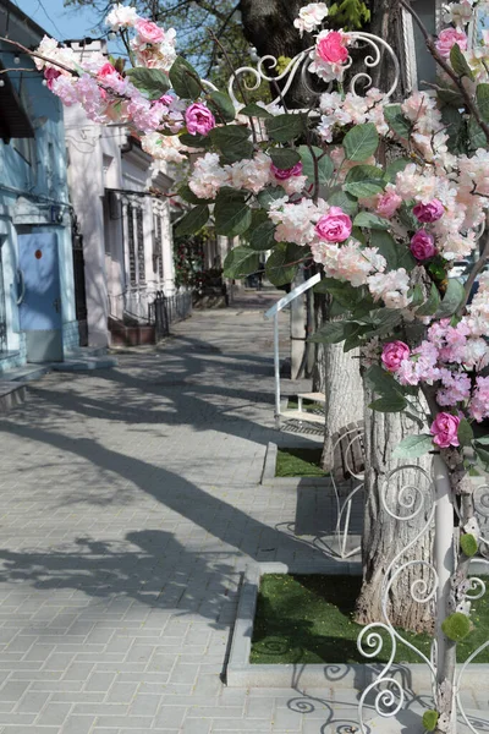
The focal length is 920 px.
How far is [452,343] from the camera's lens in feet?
10.2

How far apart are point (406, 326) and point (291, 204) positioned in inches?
26.6

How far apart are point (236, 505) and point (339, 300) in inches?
195

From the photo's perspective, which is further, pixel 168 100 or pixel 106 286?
pixel 106 286

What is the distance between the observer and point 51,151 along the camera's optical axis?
19.0 metres

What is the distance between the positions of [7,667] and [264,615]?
147cm

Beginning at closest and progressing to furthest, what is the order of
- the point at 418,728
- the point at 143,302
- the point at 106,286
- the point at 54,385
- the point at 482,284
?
1. the point at 482,284
2. the point at 418,728
3. the point at 54,385
4. the point at 106,286
5. the point at 143,302

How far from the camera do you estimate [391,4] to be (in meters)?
5.27

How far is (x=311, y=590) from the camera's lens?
574cm

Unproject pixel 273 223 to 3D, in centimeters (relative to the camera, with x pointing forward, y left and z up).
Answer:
(322, -10, 50)

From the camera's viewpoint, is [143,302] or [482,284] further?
[143,302]

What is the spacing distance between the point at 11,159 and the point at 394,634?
46.7 feet

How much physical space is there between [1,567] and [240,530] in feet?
6.05

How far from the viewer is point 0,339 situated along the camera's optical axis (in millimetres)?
16031

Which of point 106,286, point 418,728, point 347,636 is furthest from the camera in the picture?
point 106,286

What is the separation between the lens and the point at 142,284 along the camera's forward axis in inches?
1066

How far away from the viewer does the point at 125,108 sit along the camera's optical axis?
3.35 m

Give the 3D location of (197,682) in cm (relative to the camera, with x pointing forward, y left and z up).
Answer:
(464, 24, -159)

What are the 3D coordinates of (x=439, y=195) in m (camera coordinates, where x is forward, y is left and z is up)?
(3.03, -0.64, 0.56)

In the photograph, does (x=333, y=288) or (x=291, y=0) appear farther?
(x=291, y=0)

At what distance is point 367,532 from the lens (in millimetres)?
5281

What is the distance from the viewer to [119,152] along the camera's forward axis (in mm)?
23938

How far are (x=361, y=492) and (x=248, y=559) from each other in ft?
5.88
